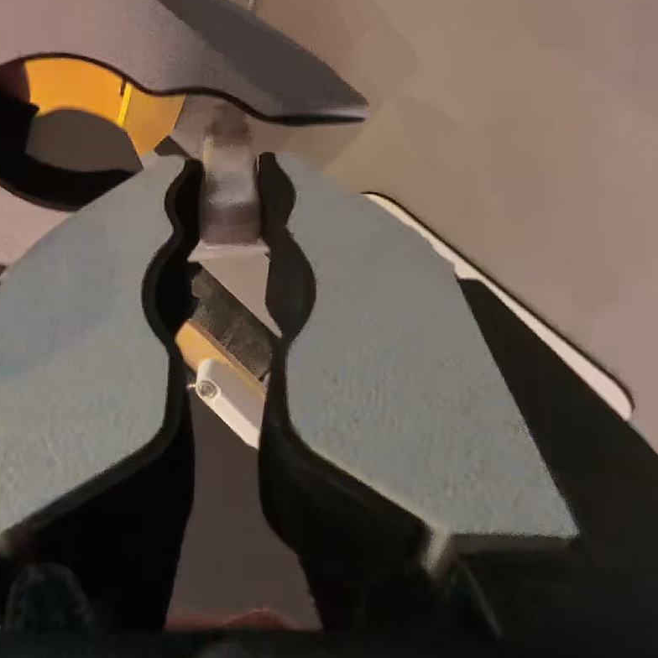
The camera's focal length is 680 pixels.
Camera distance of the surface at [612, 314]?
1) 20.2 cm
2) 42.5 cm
2
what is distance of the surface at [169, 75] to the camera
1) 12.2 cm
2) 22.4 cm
1
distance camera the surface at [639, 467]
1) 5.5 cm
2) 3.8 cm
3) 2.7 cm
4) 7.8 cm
4
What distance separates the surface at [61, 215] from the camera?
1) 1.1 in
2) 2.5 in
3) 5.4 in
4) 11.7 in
3
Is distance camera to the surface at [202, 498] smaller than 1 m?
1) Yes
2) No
1
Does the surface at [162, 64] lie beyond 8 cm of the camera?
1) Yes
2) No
1
